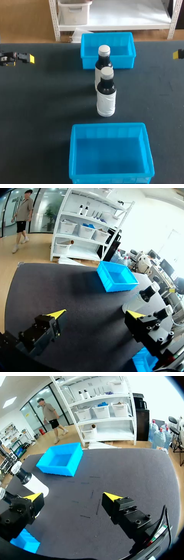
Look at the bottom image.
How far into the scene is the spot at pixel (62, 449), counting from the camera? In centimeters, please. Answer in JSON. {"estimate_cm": 45.4}
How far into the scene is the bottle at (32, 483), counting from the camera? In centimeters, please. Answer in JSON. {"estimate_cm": 24.3}
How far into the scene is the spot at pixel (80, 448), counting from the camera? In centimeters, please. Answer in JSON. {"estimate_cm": 40.4}
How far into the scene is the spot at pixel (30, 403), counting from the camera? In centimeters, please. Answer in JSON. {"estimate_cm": 224.6}
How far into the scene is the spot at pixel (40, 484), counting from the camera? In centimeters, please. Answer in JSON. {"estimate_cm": 28.3}
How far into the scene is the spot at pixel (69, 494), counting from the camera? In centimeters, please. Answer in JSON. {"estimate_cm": 30.9}
